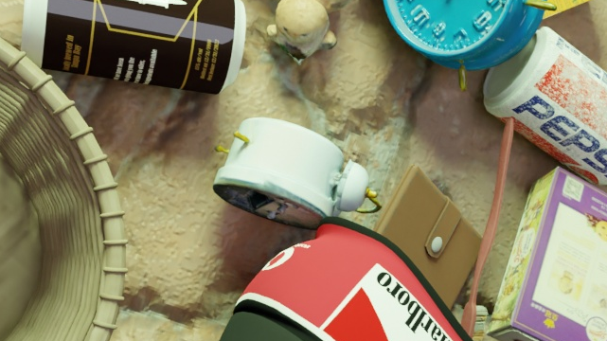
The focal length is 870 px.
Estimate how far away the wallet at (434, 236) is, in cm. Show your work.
Edges: (413, 165), (451, 307)
Physical size ≈ 10.9 cm
Size in the image = sqrt((451 - 413)^2 + (307 - 165)^2) = 147 px
Distance = focal length * physical size / size in the image = 870 * 10.9 / 147 = 64.5 cm
